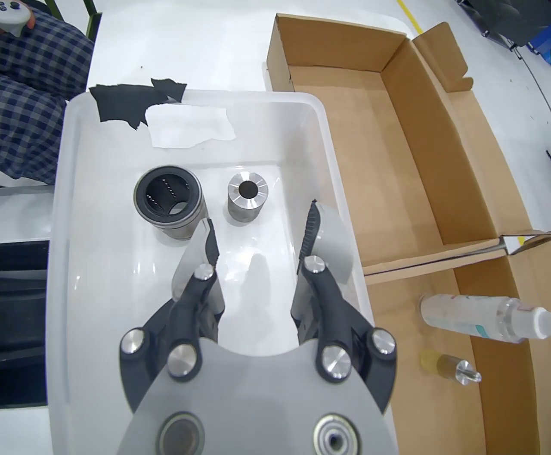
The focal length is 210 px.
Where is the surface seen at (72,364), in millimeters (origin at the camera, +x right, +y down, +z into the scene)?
(-117, 88, 115)

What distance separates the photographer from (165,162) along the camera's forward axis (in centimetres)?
23.2

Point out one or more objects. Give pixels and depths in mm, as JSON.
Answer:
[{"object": "dark bearing", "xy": [168, 200], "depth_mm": 209}]

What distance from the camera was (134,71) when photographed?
26.9cm

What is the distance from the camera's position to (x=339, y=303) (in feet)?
0.244

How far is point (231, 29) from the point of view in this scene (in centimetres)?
31.8

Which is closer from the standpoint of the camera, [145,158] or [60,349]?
[60,349]

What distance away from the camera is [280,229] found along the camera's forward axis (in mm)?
244

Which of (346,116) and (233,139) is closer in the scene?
(233,139)

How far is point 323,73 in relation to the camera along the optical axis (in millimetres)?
319

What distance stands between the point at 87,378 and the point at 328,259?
0.180 m

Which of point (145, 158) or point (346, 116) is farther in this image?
point (346, 116)

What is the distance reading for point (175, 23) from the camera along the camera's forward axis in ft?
0.996

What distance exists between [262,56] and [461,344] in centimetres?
49.4

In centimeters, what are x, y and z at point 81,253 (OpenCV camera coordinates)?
(-12.9, 2.5, 13.9)

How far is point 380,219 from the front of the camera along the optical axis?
267 millimetres

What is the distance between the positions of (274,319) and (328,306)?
0.535 feet

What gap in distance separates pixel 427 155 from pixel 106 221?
1.343ft
